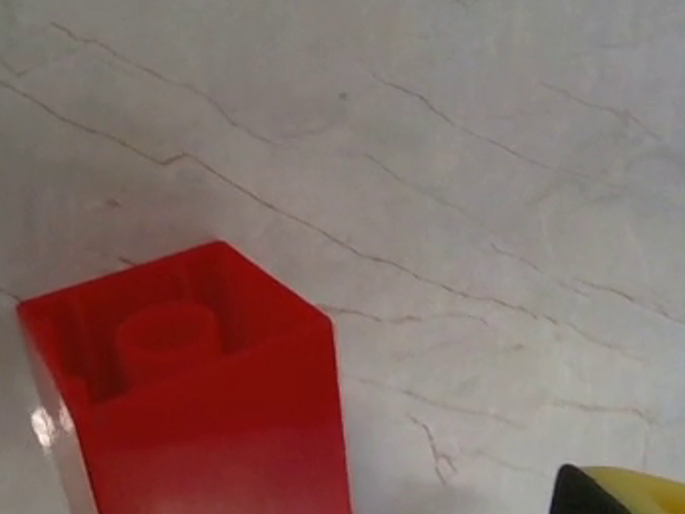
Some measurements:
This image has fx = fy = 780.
If you measured straight from the spot at (578, 110) to the red lego at (187, 471) with a ruler, what would you get? Give it in millimeters.
Answer: 101 mm.
Depth reading at the red lego at (187, 471)? Give it in millimeters.
Answer: 87 mm.
What depth does the camera see the spot at (664, 191) at? Give it in millimeters.
Answer: 171 mm.
Okay, how far behind the spot at (626, 2) does the spot at (576, 324) sit? Give it in millimeters.
Answer: 23 mm.
